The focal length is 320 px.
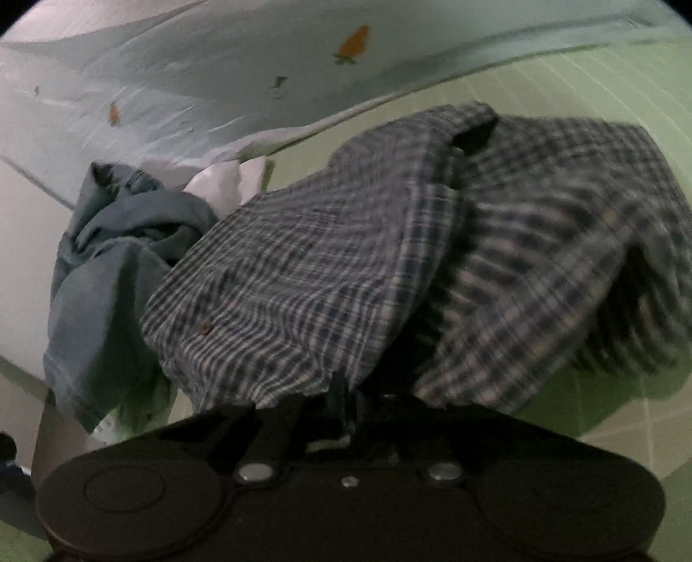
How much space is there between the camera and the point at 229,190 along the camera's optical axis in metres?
0.44

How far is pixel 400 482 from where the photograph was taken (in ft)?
0.17

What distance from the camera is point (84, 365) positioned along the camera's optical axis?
256mm

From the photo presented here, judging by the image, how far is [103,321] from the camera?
284 millimetres

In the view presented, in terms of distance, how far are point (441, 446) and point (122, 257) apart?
0.40m

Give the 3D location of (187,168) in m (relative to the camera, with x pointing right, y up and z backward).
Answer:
(-0.325, 0.262, -0.539)

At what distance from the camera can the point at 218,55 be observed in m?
0.32

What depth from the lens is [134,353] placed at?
12.23 inches

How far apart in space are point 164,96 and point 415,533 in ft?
1.98

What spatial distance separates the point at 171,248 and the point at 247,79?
0.27 metres

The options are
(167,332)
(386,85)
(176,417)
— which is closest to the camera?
(167,332)

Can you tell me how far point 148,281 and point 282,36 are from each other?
0.35 metres

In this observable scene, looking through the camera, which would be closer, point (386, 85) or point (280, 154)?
point (386, 85)

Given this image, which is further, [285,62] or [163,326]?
[285,62]

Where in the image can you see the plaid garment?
(325, 268)

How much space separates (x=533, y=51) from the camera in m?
0.28

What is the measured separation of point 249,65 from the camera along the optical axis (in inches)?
13.52

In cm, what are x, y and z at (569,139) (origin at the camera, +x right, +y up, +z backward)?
(14.1, 10.5, -15.5)
